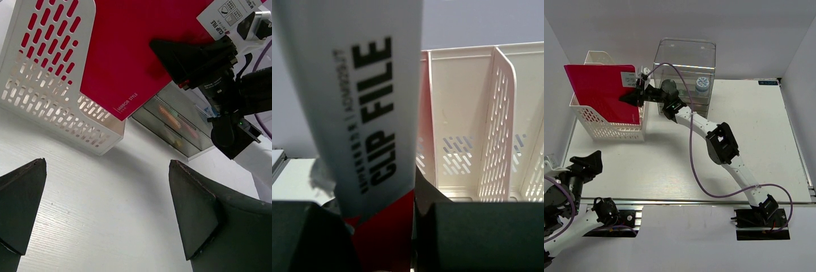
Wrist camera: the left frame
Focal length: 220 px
gripper advance to level with the file seen at (x=130, y=51)	248 mm
side shift to align with the file seen at (x=130, y=51)	right 29 mm
